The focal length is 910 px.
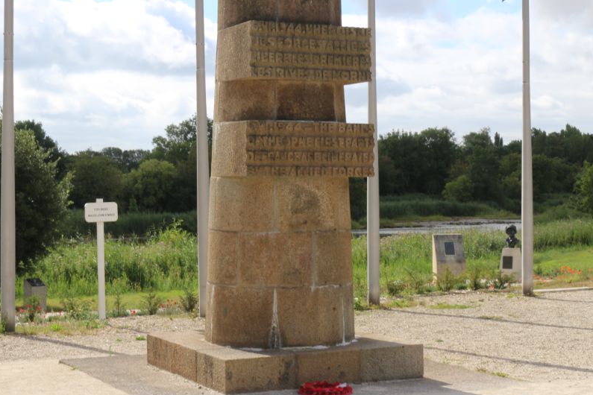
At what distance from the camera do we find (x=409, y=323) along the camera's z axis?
13.9 m

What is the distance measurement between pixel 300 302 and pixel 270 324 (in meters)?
0.36

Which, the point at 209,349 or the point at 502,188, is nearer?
the point at 209,349

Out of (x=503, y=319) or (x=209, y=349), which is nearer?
(x=209, y=349)

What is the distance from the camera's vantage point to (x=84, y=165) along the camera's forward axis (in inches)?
2089

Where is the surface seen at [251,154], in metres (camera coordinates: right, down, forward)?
(-0.43, -0.41, 8.72)

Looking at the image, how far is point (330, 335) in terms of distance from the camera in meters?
8.99

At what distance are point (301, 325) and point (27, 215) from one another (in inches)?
347

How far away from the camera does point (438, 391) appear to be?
8439 mm

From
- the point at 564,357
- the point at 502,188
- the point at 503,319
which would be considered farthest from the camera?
the point at 502,188

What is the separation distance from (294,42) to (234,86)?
2.50 ft

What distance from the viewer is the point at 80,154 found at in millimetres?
59510

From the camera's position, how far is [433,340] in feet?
39.9

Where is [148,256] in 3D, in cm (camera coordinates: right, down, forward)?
(-351, 139, 2156)

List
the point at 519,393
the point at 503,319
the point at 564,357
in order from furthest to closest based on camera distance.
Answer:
the point at 503,319
the point at 564,357
the point at 519,393

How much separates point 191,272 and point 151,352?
37.2 ft

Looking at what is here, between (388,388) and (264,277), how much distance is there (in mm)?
1569

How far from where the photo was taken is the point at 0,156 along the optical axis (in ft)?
53.0

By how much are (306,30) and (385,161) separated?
68533 millimetres

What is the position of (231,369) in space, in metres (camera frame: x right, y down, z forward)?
(-0.58, 1.55, 8.19)

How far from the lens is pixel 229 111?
9.19 meters

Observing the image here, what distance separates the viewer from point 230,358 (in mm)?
8223

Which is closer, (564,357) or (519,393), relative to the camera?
(519,393)
